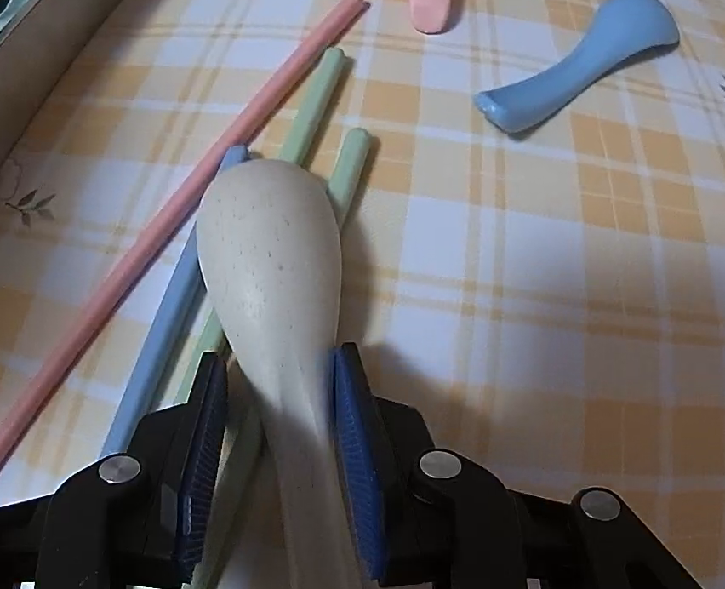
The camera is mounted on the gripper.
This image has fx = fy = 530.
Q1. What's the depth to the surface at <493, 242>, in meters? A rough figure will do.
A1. around 0.15 m

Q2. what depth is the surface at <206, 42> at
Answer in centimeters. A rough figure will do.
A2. around 19 cm

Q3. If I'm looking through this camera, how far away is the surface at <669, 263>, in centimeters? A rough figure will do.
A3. around 15 cm

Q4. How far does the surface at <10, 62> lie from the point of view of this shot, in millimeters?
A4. around 144 mm

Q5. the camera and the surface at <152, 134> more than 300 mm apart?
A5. no

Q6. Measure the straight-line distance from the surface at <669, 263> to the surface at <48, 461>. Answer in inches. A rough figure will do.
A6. around 7 in

